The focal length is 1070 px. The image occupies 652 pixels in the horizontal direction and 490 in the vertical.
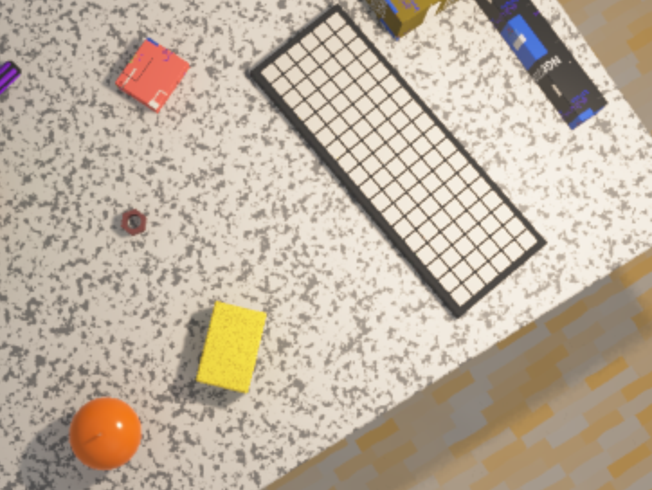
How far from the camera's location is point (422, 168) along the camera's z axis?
1.19 meters

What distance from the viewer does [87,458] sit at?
1085 millimetres

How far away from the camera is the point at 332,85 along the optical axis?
1197 mm

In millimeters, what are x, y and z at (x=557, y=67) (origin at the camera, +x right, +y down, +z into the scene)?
(253, -196, 1188)

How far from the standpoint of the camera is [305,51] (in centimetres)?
120.1

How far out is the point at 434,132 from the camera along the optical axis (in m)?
1.20

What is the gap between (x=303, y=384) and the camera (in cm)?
116.6

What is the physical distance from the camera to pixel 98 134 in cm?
119.1

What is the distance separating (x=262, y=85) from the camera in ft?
3.92

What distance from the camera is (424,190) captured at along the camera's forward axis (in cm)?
118.6

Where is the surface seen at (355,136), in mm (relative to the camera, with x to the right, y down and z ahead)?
(33, -122, 1190)

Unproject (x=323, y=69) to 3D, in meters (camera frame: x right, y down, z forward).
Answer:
(-0.003, -0.198, 1.202)
